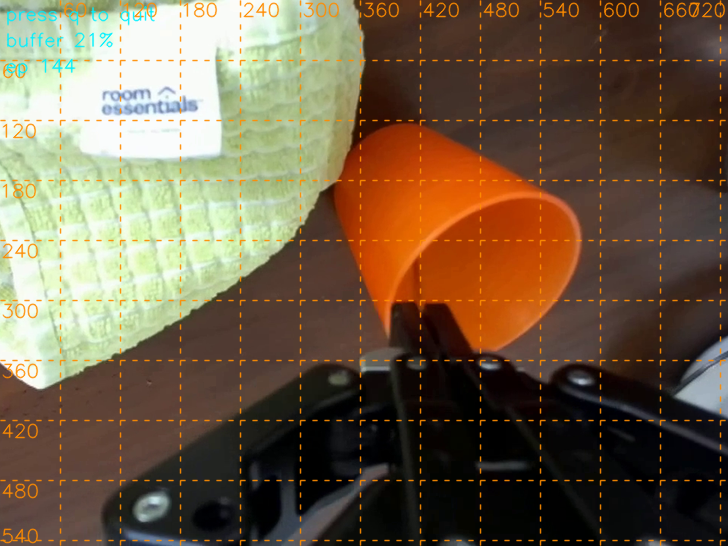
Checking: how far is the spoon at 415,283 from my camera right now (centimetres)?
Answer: Close to 23 centimetres.
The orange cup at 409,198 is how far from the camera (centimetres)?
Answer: It's roughly 19 centimetres from the lens.
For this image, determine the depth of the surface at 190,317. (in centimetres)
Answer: It's about 26 centimetres away.
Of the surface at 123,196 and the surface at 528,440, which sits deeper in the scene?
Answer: The surface at 123,196 is further.
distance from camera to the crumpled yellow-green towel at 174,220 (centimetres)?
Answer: 17 centimetres from the camera.
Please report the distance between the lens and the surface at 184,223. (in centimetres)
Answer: The surface at 184,223 sits about 18 centimetres away.
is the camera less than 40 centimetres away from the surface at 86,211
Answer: Yes.
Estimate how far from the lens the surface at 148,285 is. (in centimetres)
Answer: It's about 18 centimetres away.
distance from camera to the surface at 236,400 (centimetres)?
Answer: About 31 centimetres.
